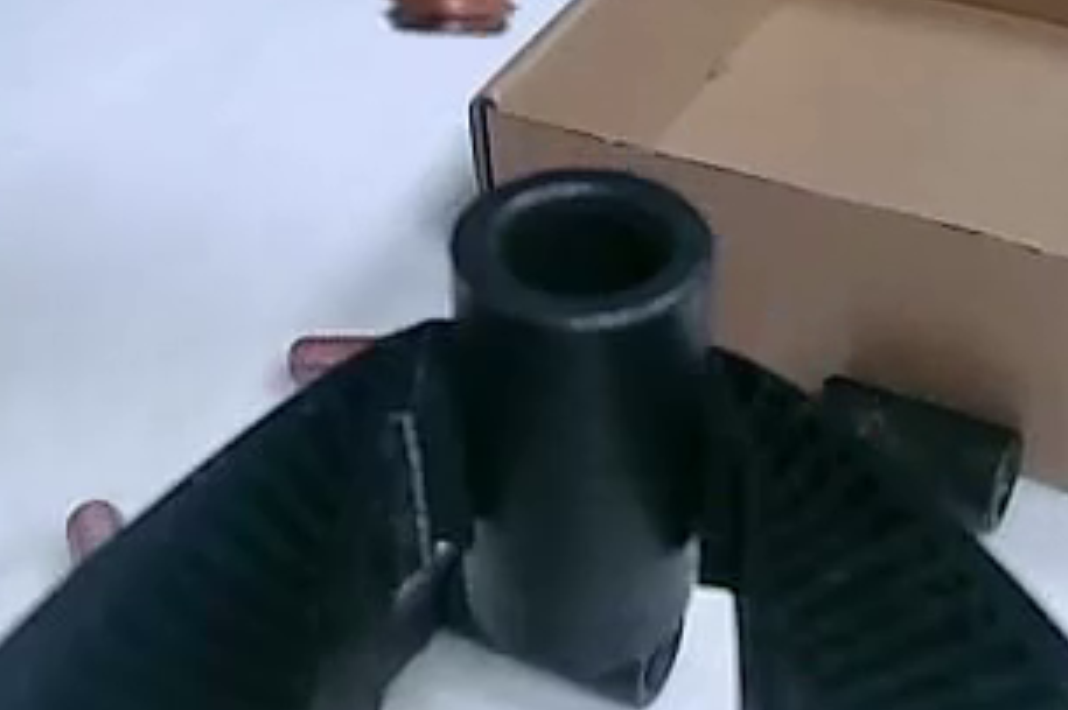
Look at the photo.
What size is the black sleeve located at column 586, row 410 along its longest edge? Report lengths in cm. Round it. That's around 5 cm.
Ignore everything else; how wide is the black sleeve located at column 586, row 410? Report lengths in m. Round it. Just about 0.02 m.
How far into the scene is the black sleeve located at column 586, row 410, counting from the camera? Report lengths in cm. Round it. 12 cm from the camera.
